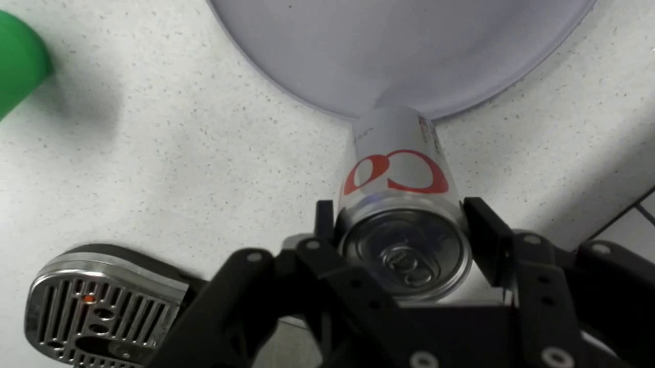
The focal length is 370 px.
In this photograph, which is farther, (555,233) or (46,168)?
(555,233)

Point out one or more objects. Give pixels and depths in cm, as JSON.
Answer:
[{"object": "silver soda can", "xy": [396, 171], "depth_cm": 15.8}]

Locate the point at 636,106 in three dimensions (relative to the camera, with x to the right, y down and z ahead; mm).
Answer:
(251, -60, 307)

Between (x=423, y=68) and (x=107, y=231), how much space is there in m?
0.337

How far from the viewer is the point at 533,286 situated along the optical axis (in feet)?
0.295

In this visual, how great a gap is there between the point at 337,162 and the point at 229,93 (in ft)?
0.353

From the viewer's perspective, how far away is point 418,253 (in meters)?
0.150

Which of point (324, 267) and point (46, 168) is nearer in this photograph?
point (324, 267)

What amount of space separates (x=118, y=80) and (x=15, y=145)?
11.9 cm

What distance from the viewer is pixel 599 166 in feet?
1.126

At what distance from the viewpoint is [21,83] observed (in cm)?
24.2

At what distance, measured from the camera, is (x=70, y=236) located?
1.241ft

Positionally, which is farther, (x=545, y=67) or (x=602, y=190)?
(x=602, y=190)

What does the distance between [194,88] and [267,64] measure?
0.066 meters

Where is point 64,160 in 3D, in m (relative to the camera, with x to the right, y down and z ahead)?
(-0.231, -0.016, 0.324)

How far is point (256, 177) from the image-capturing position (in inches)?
13.37

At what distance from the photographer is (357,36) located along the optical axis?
10.38 inches

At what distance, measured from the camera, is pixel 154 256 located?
0.399 meters
